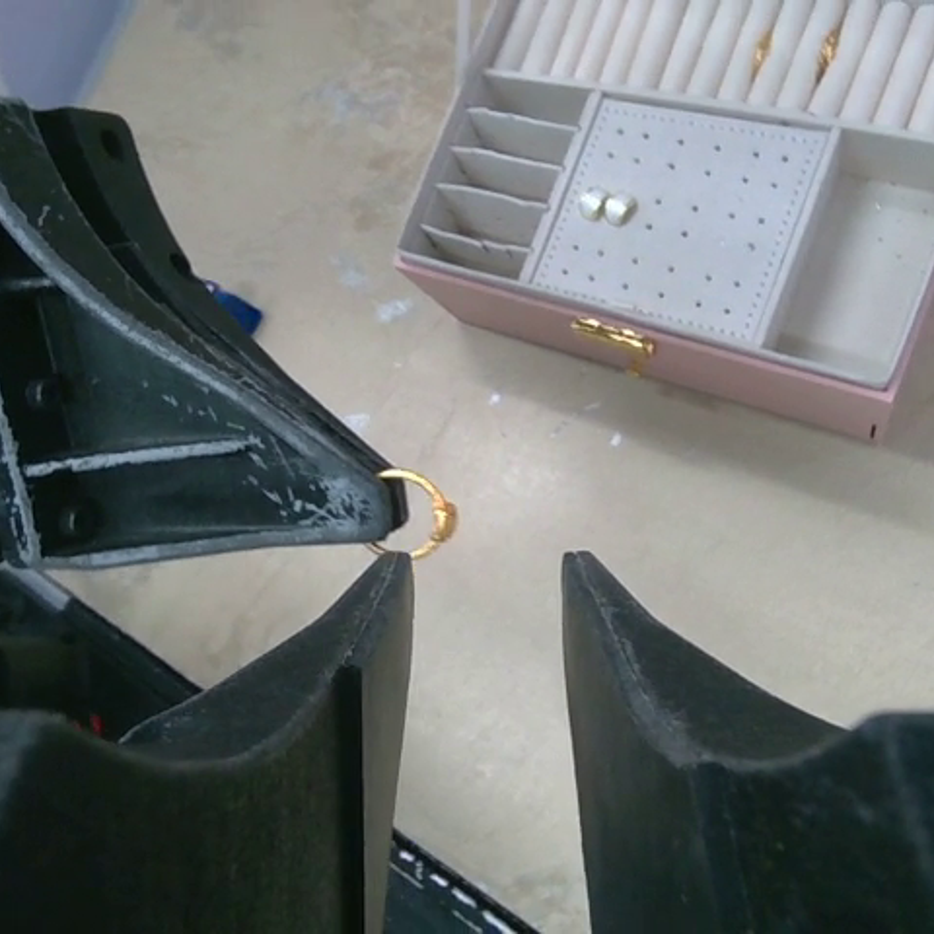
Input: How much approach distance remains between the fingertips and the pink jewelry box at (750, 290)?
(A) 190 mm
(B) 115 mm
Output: (A) 190 mm
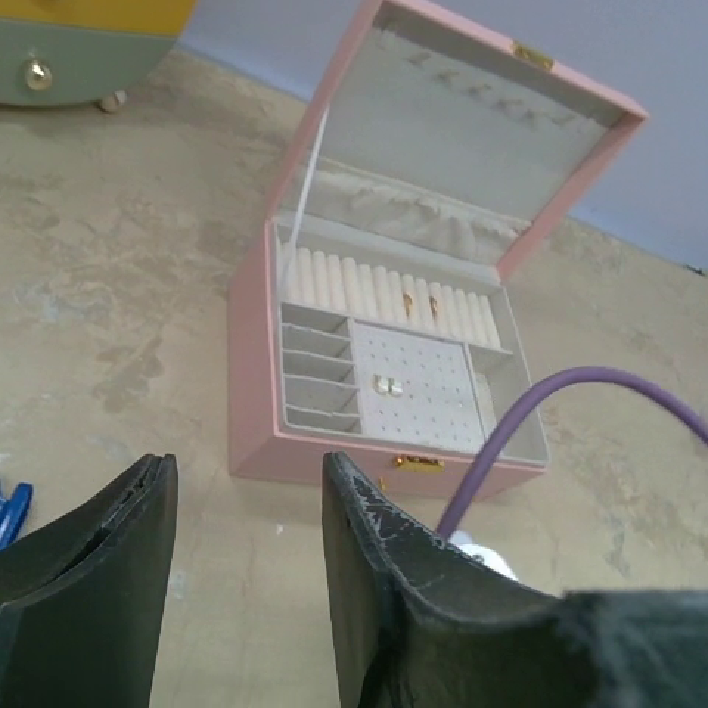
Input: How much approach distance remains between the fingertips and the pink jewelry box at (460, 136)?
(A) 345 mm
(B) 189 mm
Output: (A) 345 mm
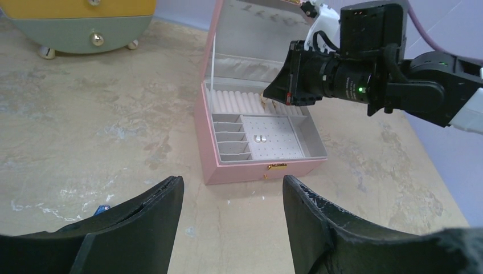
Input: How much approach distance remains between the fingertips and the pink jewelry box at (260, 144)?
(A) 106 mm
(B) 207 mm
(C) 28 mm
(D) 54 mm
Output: (B) 207 mm
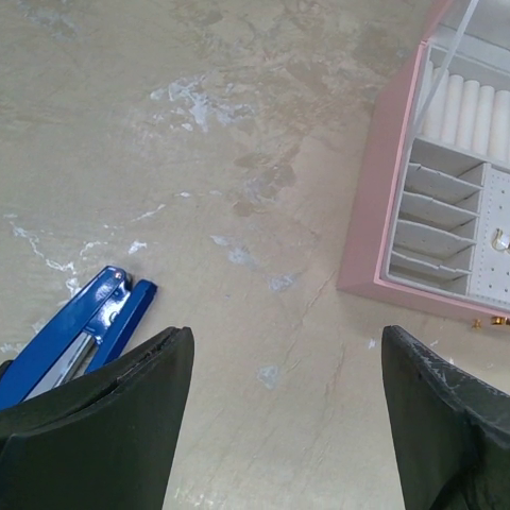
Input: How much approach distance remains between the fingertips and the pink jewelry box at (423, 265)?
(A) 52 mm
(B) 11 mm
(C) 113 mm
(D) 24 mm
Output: (C) 113 mm
